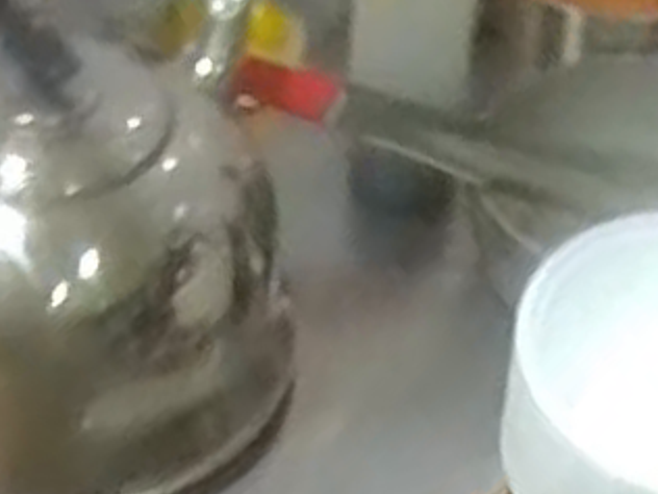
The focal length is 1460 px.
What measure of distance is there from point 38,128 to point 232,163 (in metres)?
0.116

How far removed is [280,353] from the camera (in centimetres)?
73.7

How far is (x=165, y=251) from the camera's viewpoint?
2.254 ft

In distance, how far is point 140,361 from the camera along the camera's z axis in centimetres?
69.2

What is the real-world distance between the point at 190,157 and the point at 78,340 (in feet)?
0.345

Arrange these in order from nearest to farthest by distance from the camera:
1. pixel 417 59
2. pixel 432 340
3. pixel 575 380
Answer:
pixel 575 380 < pixel 417 59 < pixel 432 340

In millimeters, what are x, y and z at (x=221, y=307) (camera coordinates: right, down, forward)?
(-52, 29, 703)

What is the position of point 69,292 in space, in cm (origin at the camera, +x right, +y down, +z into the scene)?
(-12.1, 2.1, 67.9)

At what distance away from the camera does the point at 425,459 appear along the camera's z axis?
0.914m

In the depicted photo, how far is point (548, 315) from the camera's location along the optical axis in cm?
66.5

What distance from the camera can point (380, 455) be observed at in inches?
35.85

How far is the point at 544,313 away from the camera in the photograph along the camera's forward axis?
0.664 metres

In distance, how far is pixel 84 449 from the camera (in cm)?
70.4

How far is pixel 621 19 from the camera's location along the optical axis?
908mm

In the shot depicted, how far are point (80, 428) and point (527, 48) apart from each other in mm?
411

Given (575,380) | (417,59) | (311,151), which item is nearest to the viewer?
(575,380)

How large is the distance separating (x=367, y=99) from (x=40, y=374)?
0.814 ft

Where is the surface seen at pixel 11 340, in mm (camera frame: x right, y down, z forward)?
(-152, 45, 694)

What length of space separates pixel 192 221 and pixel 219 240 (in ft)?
0.074

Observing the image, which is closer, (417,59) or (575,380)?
(575,380)

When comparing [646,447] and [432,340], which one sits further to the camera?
[432,340]

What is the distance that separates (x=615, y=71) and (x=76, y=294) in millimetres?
379
